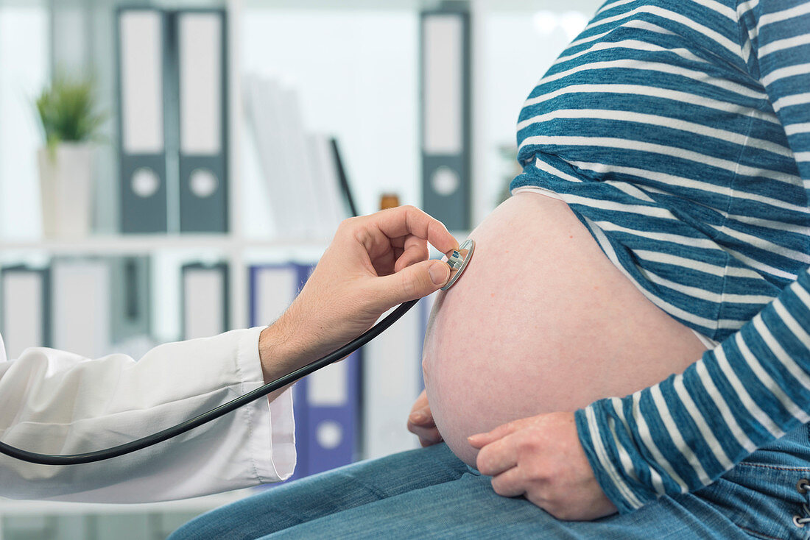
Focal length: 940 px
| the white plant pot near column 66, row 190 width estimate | 7 cm |
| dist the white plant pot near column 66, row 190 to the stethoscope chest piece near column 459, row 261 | 75 cm |
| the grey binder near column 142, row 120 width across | 6 cm |
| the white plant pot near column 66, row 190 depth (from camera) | 132 cm |
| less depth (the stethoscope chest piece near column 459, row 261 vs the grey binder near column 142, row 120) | the stethoscope chest piece |
